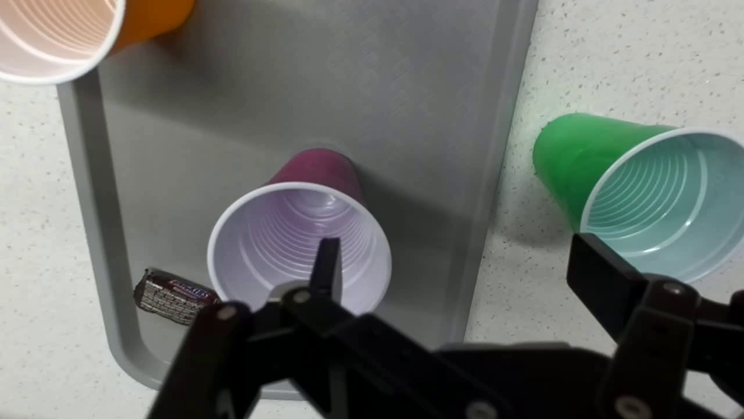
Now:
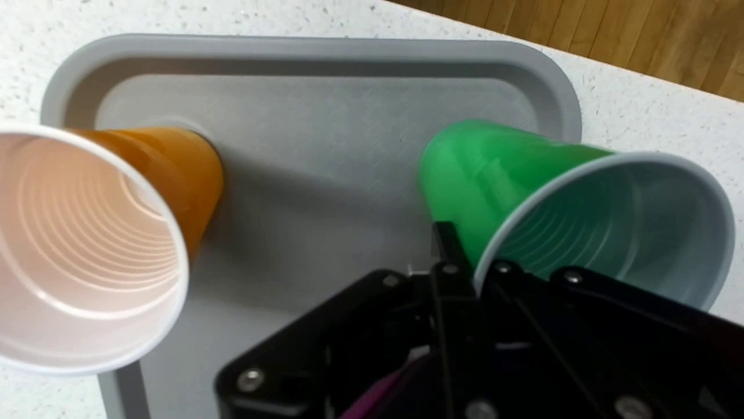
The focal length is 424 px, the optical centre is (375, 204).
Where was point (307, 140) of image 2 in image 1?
out of view
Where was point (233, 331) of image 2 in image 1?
[200, 157]
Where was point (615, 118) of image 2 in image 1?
out of view
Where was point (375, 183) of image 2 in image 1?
[340, 17]
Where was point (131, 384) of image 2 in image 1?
[106, 196]
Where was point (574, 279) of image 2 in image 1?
on the gripper
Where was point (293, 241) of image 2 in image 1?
[259, 71]
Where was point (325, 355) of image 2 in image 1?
on the gripper
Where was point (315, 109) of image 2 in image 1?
out of view
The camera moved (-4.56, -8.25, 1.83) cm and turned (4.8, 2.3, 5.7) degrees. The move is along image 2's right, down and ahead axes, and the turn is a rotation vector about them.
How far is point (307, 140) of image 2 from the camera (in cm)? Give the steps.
Match in image 1: out of view, so can't triangulate
Depth ≈ 25.6 cm
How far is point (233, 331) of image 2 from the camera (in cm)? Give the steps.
Match in image 1: (200, 157)
Lens distortion: small
With the camera's turn undone = (200, 157) rotated by (-4.8, -2.3, -5.7) degrees = (178, 211)
Parallax in y = 211 − 331 = -120 px
Pixels from centre = 211 − 204 = 7 px
Depth = (focal length × move down − pixels from centre × move ahead) ÷ parallax = (424 × (-8.25) − 7 × 1.83) ÷ (-120) = (-3498 − 12.81) ÷ (-120) = -3510.81 ÷ (-120) = 29.3 cm
